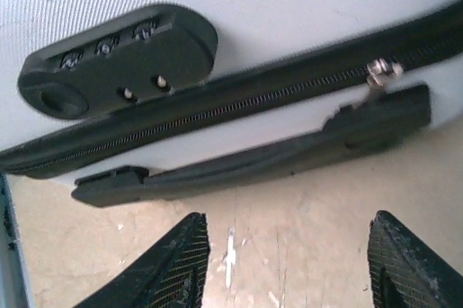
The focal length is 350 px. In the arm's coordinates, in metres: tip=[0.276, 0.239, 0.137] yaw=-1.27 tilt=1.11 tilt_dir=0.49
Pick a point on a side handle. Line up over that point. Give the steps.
Side handle: at (264, 153)
Going straight down, the gripper lands at: (370, 289)
Offset right in the image ≈ -0.040 m
Offset up in the image ≈ 0.064 m
Image right, in the arm's axes = (cos(yaw), sin(yaw)) = (cos(-1.27), sin(-1.27)) = (0.296, -0.955)
Image up, in the arm's axes = (-sin(yaw), cos(yaw)) = (0.955, 0.296)
Move = offset right · image right + offset up · image up = -0.040 · (0.296, -0.955) + 0.064 · (0.955, 0.296) = (0.049, 0.057) m
New position = tip + move = (0.276, 0.239) + (0.049, 0.057) = (0.325, 0.296) m
Distance to move = √(0.049² + 0.057²) = 0.075 m
Lined up to begin with (within 0.02 m)? 0.075 ≥ 0.02, so no
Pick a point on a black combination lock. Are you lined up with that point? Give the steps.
Black combination lock: at (120, 58)
Going straight down, the gripper lands at: (370, 289)
Offset right in the image ≈ -0.049 m
Offset up in the image ≈ 0.054 m
Image right, in the arm's axes = (cos(yaw), sin(yaw)) = (cos(-1.27), sin(-1.27)) = (0.296, -0.955)
Image up, in the arm's axes = (-sin(yaw), cos(yaw)) = (0.955, 0.296)
Move = offset right · image right + offset up · image up = -0.049 · (0.296, -0.955) + 0.054 · (0.955, 0.296) = (0.037, 0.063) m
New position = tip + move = (0.276, 0.239) + (0.037, 0.063) = (0.313, 0.302) m
Distance to move = √(0.037² + 0.063²) = 0.073 m
Lined up (within 0.02 m)? 0.073 ≥ 0.02, so no
